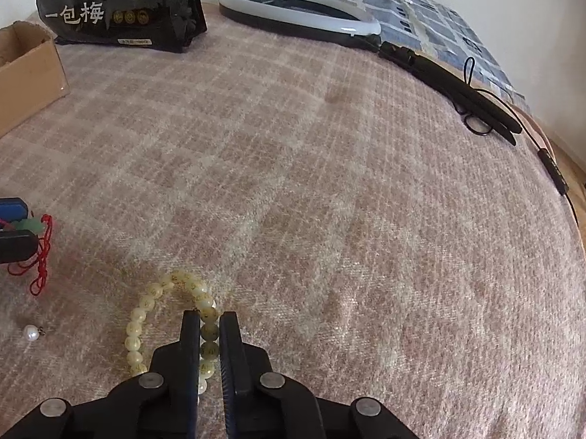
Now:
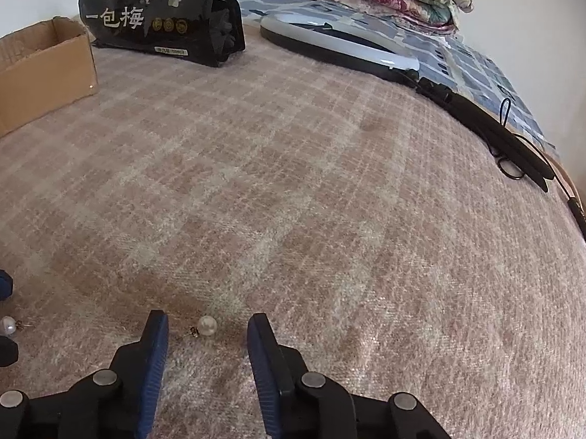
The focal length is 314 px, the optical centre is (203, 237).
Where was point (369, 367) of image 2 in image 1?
[351, 325]
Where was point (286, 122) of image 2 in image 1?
[254, 104]
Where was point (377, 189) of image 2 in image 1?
[346, 162]
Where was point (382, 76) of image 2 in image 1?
[344, 43]
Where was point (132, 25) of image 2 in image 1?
[93, 20]
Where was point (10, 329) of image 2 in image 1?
[34, 336]
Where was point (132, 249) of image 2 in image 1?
[131, 246]
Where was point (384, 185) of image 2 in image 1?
[352, 157]
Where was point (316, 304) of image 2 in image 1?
[299, 275]
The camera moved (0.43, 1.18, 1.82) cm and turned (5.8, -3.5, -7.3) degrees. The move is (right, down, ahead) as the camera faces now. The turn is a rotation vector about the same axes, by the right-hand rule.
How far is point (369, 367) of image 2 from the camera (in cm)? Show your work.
In image 1: (351, 325)
Lens distortion: too large to triangulate
Depth by eye ~ 11.5 cm
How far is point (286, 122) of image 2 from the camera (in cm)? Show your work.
In image 1: (254, 104)
Lens distortion: too large to triangulate
Depth by eye ~ 22.7 cm
